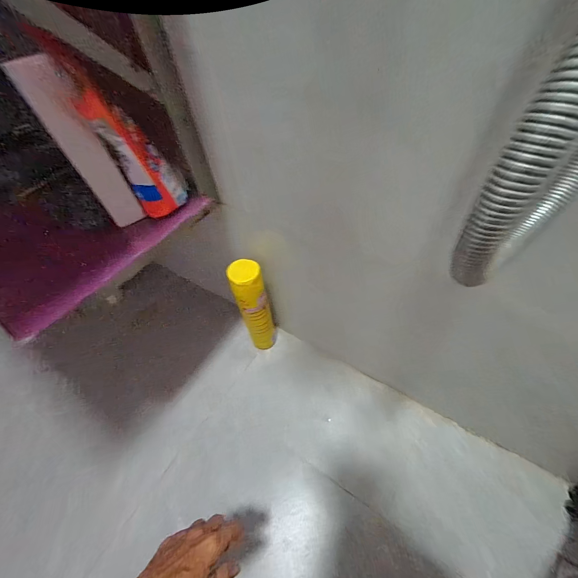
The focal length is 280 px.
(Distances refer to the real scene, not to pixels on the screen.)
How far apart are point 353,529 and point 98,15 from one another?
794mm

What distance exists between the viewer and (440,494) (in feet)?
1.71

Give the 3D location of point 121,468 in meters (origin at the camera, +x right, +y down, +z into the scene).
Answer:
(-0.354, 0.380, 0.587)

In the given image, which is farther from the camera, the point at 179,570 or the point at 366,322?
the point at 366,322

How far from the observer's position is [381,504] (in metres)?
0.52

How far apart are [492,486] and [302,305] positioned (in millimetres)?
509

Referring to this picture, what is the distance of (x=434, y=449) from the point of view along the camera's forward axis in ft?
1.85

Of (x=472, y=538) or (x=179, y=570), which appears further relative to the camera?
(x=472, y=538)

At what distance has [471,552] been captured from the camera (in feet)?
1.53

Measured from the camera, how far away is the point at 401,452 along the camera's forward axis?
22.41 inches

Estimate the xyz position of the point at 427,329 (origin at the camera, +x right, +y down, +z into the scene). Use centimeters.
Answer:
(29.7, 8.7, 59.4)

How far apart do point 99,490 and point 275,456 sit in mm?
363

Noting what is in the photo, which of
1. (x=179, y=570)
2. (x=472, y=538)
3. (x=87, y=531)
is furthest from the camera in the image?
(x=87, y=531)

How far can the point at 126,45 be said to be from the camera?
0.29 meters

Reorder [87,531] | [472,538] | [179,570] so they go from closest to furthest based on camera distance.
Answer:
1. [179,570]
2. [472,538]
3. [87,531]

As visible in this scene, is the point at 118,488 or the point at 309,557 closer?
the point at 309,557

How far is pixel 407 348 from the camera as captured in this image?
0.62 metres

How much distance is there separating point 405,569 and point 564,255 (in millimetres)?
553

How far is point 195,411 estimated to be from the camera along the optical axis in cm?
65.3

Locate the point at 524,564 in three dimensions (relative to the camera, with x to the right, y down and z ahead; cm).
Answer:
(38.4, 44.9, 45.3)

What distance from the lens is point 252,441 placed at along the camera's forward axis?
0.60 metres

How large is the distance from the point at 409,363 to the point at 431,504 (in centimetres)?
25.7

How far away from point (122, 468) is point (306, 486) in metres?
0.39
